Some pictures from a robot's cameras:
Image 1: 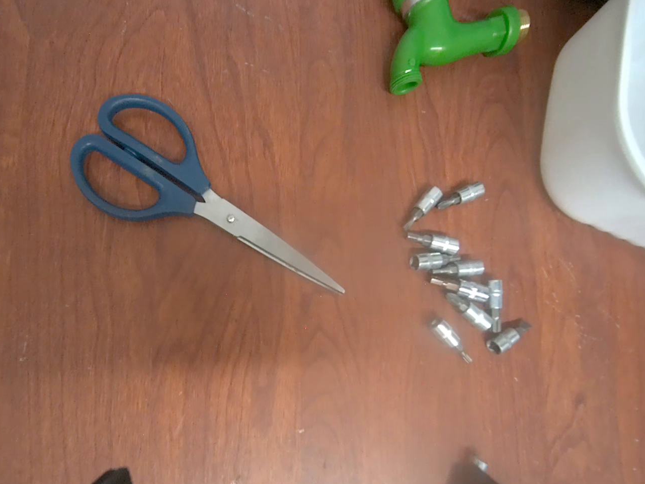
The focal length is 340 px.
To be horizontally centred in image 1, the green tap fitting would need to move left.
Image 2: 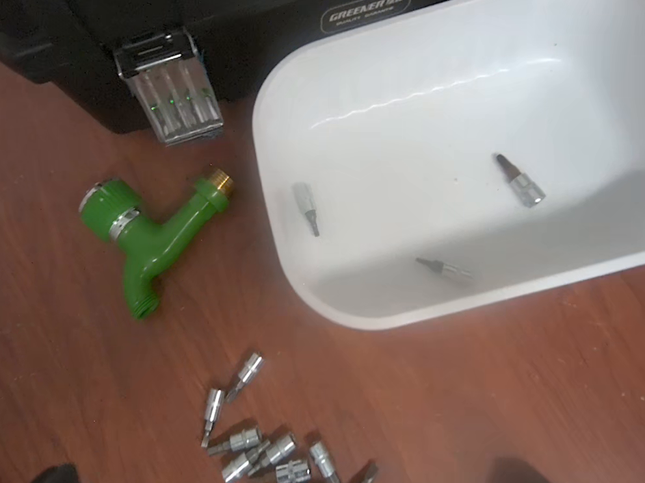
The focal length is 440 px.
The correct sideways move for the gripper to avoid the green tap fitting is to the right.
